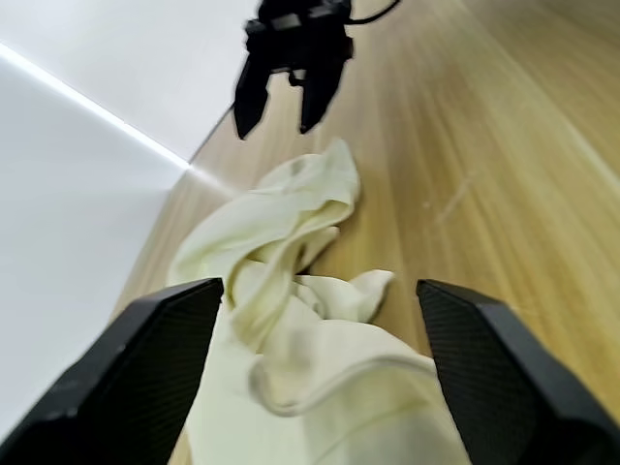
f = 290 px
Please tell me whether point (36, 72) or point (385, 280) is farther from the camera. Point (36, 72), I'd say.
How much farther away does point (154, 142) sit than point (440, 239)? 733 millimetres behind.
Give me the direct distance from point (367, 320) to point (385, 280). ~24 millimetres
